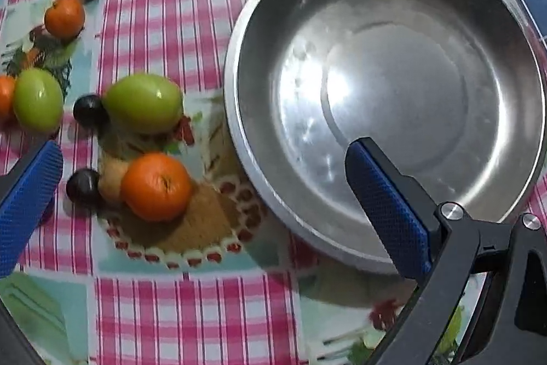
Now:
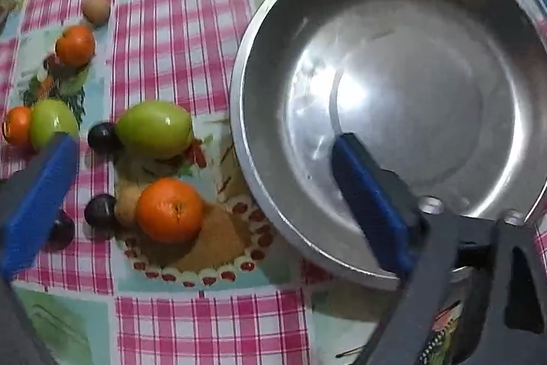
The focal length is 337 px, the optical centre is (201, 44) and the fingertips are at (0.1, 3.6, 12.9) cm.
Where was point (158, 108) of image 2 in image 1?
[147, 82]
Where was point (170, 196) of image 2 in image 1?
[158, 173]
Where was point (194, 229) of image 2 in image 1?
[181, 208]
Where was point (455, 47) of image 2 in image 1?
[444, 43]
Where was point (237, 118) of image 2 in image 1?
[231, 98]
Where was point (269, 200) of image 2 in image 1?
[264, 181]
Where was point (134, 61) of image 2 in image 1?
[124, 35]
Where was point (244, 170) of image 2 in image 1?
[238, 149]
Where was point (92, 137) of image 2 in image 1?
[78, 108]
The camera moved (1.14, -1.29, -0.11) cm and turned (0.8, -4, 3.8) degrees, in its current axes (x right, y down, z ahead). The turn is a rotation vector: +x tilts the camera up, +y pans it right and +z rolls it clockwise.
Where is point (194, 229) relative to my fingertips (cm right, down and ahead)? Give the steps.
Match in image 1: (181, 208)
Lens distortion: significant, but it mostly cancels in the depth
Corrected for the turn = (181, 208) rotated by (-0.8, 4, -3.8) degrees = (216, 214)
Shift in x = 216 - 194 = 22 px
Pixels from centre = 216 - 201 = 15 px
Depth = (focal length × move right - pixels from centre × move ahead) / shift = (337 × 1.14 - 15 × (-0.11)) / 22 = (384.18 - (-1.65)) / 22 = 385.83 / 22 = 17.5 cm
Right of the camera ≈ -0.4 cm
Down from the camera ≈ 10.8 cm
Offset = (right, down, depth) - fingertips = (-0.4, 10.8, 17.5) - (0.1, 3.6, 12.9) = (-0.5, 7.2, 4.6) cm
Between the fingers? no
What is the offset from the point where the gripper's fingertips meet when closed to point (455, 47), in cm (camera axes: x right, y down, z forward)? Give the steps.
Match in image 1: (444, 43)
Lens distortion: too large to triangulate
Depth by eye ≈ 19.5 cm
Right of the camera ≈ 18.6 cm
Down from the camera ≈ 0.3 cm
Offset = (right, down, depth) - fingertips = (18.6, 0.3, 19.5) - (0.1, 3.6, 12.9) = (18.5, -3.3, 6.6) cm
Between the fingers? no
